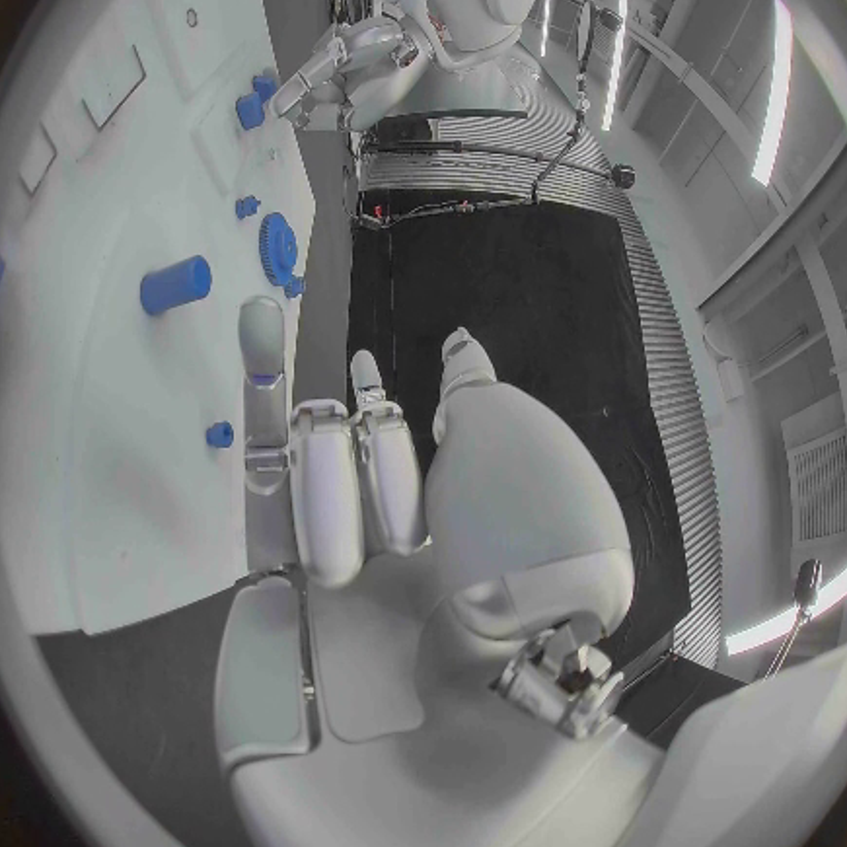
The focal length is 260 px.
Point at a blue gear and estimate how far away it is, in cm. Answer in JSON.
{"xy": [277, 242], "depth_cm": 20.2}
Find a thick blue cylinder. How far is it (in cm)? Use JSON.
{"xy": [219, 437], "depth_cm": 12.2}
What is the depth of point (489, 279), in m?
0.99
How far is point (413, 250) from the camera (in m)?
0.99
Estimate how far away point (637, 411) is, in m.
0.95
